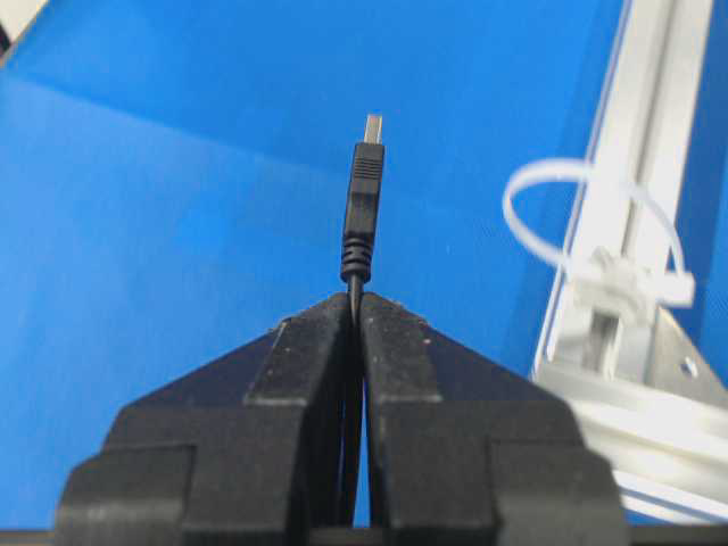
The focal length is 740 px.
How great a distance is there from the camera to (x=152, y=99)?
294 millimetres

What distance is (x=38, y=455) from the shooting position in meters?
0.23

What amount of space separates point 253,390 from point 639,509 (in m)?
0.16

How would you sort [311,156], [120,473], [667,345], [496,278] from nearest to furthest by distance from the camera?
[120,473], [667,345], [496,278], [311,156]

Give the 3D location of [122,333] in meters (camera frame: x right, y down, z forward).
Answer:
(-0.079, 0.017, 0.245)

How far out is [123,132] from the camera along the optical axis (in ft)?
0.94

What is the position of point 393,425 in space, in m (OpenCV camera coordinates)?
(0.003, 0.015, 0.076)

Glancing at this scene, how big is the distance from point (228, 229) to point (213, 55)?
86 millimetres

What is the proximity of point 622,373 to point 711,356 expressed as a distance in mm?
50

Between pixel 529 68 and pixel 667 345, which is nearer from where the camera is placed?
pixel 667 345

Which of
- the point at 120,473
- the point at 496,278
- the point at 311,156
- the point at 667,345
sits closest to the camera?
the point at 120,473

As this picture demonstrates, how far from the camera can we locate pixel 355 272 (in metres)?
0.16

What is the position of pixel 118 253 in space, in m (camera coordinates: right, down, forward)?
(-0.085, -0.011, 0.260)

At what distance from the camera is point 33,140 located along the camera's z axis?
0.935 feet

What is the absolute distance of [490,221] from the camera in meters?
0.27

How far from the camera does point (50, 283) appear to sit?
0.26 m

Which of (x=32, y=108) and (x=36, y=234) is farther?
(x=32, y=108)

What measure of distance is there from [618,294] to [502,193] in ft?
0.23

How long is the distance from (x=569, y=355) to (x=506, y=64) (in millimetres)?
140

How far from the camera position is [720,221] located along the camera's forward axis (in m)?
0.26

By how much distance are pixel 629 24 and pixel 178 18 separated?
0.600 ft

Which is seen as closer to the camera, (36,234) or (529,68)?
(36,234)

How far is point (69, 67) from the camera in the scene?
303 millimetres
